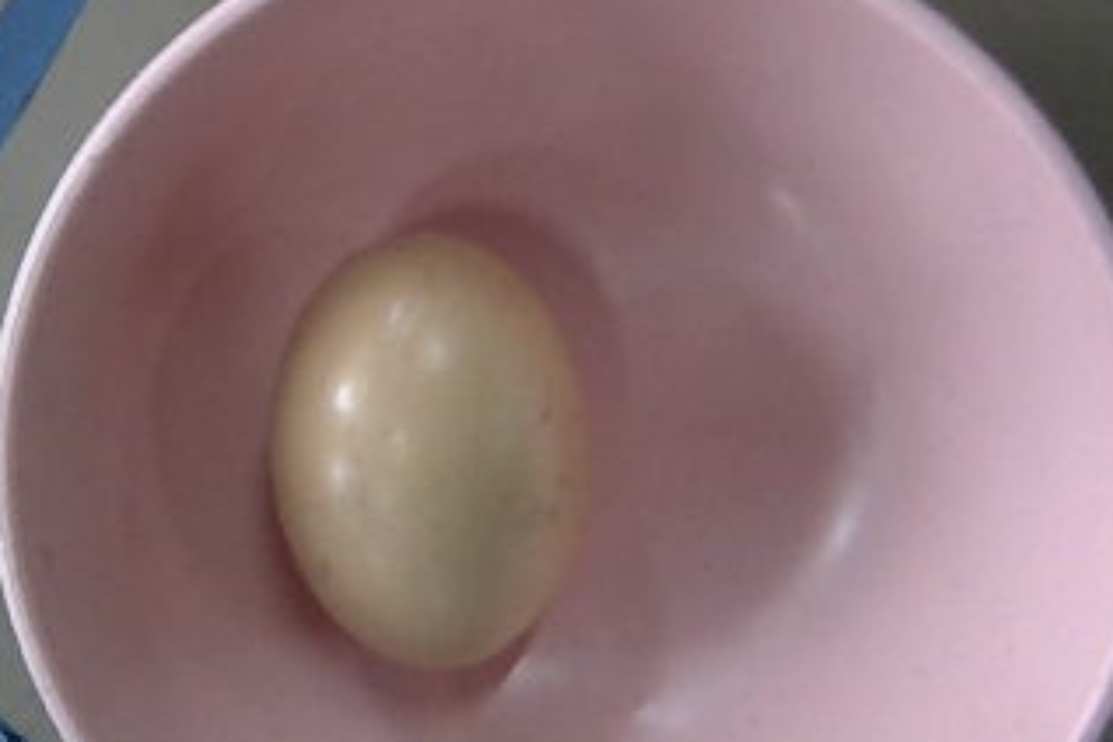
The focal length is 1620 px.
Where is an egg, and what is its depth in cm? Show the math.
Position in the image: (428, 453)
Endpoints: (428, 232), (428, 666)
Span in pixels = 666 - 232 = 434 px
Actual span ≈ 5.7 cm
Distance from the camera = focal length × actual span / span in pixels = 1620 × 5.7 / 434 = 21.3 cm
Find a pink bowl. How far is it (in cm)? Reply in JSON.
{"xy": [831, 271], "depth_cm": 22.1}
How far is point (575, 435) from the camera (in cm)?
21.6
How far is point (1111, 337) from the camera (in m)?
0.180
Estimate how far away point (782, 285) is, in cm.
22.7
